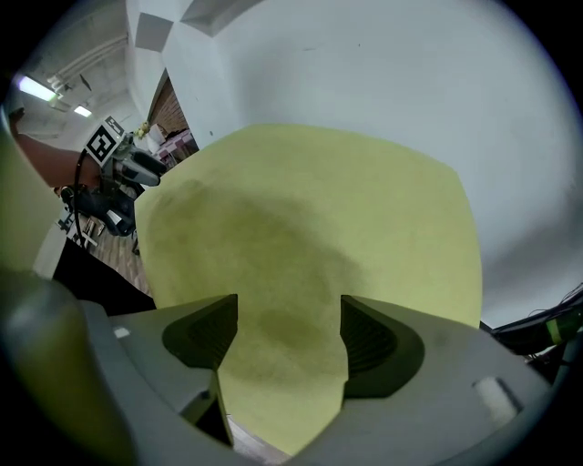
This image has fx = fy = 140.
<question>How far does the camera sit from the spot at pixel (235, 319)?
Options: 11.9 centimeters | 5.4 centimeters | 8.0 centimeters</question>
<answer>8.0 centimeters</answer>
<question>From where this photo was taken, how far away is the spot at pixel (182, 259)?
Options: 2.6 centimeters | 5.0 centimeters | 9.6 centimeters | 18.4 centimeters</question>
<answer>18.4 centimeters</answer>
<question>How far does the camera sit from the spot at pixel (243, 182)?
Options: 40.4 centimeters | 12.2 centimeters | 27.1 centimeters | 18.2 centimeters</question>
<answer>27.1 centimeters</answer>
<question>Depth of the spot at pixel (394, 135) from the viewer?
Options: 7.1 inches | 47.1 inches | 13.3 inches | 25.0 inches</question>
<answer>13.3 inches</answer>
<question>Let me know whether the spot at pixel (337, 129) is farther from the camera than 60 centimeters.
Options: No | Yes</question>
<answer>No</answer>
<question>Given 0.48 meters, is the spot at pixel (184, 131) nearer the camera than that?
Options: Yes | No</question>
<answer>No</answer>
